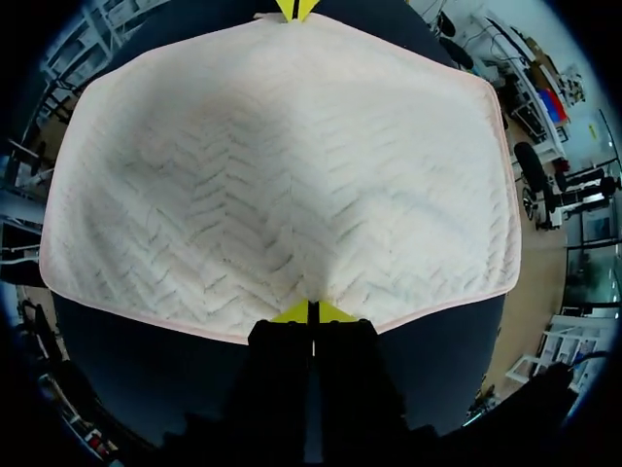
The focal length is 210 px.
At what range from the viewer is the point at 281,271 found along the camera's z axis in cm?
14.5

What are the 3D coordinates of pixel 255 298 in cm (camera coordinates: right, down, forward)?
(-4.5, 4.9, 14.1)

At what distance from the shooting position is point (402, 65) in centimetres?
17.4

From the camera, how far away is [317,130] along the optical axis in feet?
0.520

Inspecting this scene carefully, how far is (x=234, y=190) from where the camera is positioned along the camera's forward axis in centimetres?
14.7

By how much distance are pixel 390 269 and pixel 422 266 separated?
1.29 inches

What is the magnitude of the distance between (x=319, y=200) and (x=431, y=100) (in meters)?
0.189

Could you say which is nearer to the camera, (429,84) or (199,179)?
(199,179)

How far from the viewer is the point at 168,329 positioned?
0.420 feet

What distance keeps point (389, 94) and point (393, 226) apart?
5.52 inches

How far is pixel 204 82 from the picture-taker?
153 millimetres

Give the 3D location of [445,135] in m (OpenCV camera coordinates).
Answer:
(0.144, -0.107, 0.176)

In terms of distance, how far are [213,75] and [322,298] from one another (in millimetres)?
251

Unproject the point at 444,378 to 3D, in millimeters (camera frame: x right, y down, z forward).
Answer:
(152, 174, 158)

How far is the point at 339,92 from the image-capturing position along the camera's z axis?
0.537 feet

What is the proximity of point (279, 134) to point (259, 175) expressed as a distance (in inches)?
1.56

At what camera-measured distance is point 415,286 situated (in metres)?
0.158

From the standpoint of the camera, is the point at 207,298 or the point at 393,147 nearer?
the point at 207,298

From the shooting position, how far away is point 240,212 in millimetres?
146

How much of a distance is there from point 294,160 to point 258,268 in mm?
87
